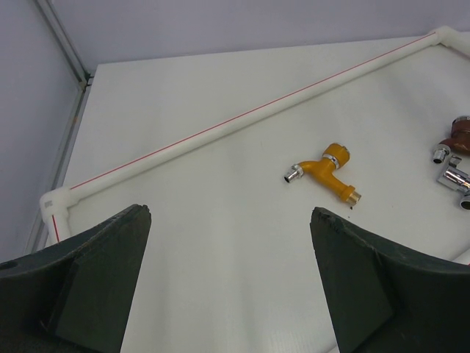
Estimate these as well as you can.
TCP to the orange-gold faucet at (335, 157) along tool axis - 231 millimeters
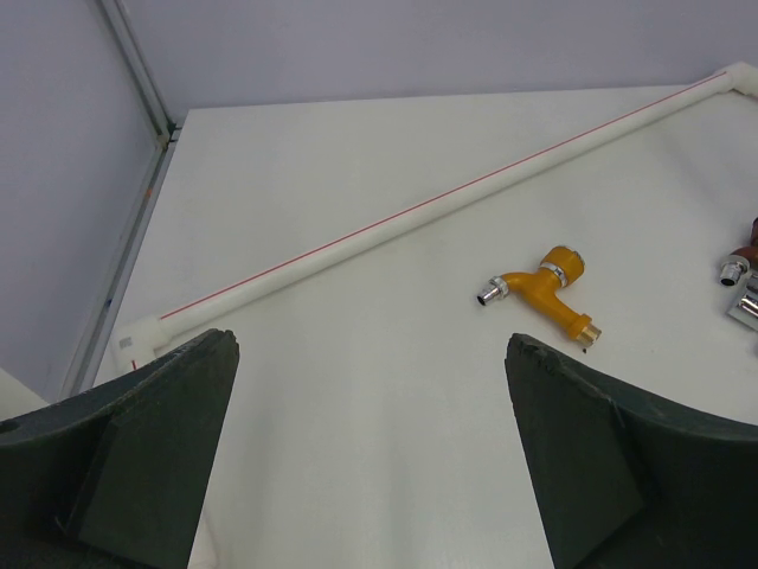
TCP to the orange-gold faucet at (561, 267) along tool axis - 221 millimeters
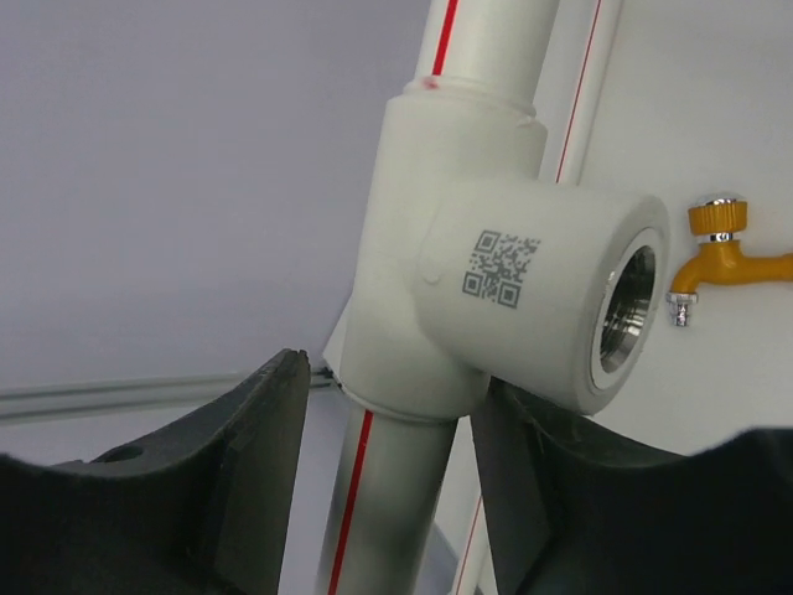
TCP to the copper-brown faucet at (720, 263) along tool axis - 177 millimeters
